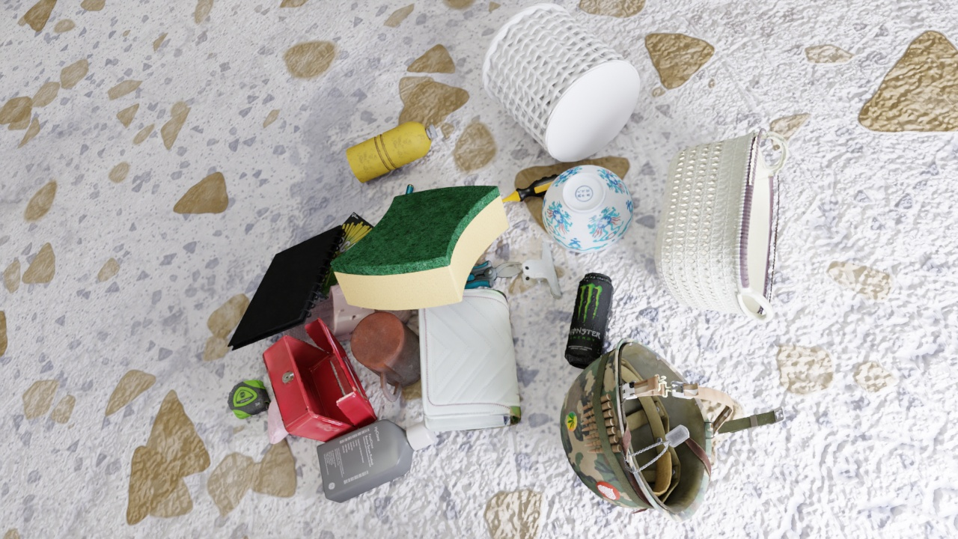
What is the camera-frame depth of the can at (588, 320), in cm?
99.6
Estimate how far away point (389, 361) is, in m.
1.00
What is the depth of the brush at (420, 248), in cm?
106.4
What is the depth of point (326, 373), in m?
1.00
